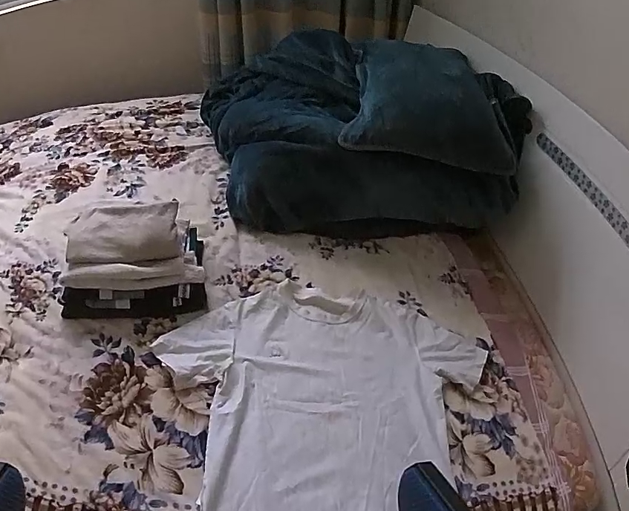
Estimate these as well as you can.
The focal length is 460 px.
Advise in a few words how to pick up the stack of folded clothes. Support it from underneath, keeping it level.
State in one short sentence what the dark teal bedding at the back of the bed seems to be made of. It seems to be made of a soft, plush fabric like velvet or fleece.
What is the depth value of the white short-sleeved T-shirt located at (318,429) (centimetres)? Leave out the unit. 68.6
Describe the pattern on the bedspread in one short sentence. It has large brown, cream and blue flowers with leaves on a pale background.
